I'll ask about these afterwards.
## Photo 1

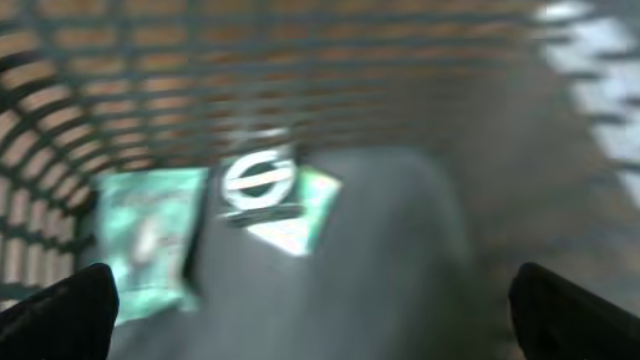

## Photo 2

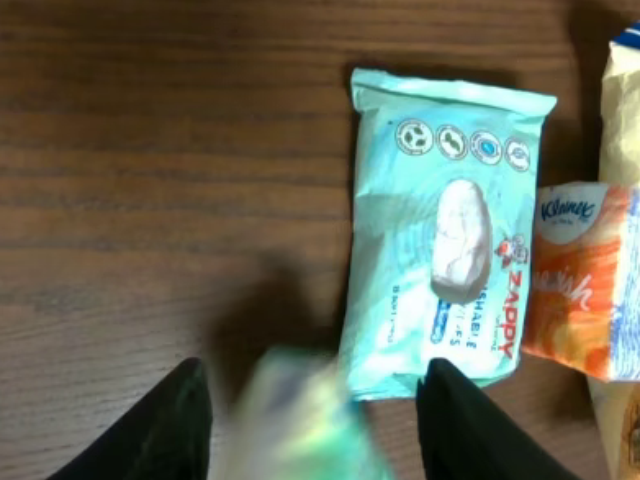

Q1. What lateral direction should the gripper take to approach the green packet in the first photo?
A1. left

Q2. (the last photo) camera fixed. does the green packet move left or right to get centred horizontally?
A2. left

